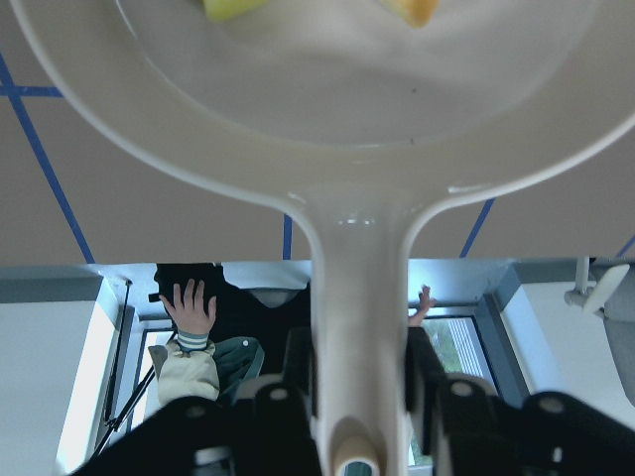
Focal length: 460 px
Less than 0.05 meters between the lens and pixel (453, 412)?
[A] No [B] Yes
A
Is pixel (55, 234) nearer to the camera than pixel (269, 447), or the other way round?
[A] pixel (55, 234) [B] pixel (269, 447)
B
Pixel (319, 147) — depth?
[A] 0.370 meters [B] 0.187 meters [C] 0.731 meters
B
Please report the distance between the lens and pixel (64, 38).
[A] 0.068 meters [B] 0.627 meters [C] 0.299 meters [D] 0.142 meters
D
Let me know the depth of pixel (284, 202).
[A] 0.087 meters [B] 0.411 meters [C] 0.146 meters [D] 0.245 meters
C
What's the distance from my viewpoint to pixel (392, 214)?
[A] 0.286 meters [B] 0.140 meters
B
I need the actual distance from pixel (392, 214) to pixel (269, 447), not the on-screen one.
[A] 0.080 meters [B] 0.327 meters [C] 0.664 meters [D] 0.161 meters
A
